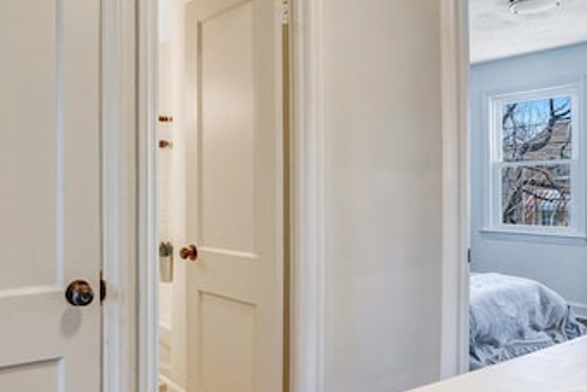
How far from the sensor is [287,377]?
214 centimetres

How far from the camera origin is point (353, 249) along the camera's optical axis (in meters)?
2.15

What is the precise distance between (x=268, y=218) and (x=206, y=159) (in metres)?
0.52

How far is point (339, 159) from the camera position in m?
2.10

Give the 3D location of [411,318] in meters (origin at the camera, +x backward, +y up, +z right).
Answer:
(-2.40, -0.54, 0.50)

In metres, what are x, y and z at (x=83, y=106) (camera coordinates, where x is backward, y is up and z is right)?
(-1.38, 0.26, -0.60)

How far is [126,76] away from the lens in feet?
4.80

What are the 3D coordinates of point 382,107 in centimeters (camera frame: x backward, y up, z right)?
(-228, 37, 35)

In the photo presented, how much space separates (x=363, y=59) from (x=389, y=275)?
908 mm

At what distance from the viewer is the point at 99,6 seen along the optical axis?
4.64 feet

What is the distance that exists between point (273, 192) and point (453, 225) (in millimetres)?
904

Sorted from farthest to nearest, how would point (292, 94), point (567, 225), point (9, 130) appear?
point (567, 225), point (292, 94), point (9, 130)

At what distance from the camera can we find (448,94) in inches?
98.8

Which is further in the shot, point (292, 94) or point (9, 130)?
point (292, 94)

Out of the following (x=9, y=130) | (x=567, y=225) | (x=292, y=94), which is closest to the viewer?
(x=9, y=130)

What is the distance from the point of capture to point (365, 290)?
2.20 metres

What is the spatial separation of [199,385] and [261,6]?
1.81m

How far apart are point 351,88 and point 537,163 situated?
14.2ft

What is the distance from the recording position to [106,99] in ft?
4.67

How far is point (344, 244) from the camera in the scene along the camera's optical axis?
2121mm

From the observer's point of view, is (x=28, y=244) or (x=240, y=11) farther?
(x=240, y=11)

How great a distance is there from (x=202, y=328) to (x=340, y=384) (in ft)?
2.41
